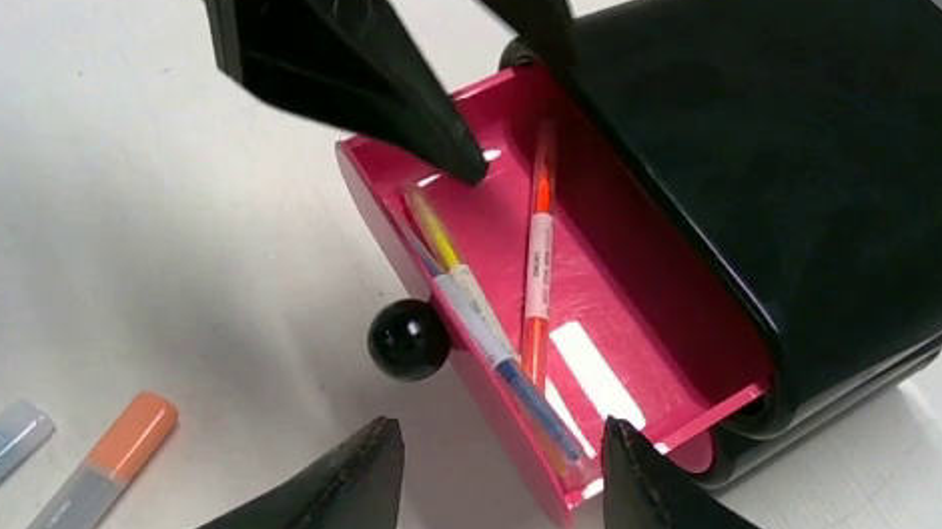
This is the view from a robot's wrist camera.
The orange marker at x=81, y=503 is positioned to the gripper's left.
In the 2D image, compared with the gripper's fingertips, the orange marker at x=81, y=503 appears lower.
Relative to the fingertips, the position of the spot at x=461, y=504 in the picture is lower.
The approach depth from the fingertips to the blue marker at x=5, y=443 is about 5 inches.
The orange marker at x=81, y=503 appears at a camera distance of 14 inches.
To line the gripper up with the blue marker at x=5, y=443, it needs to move 10 inches left.
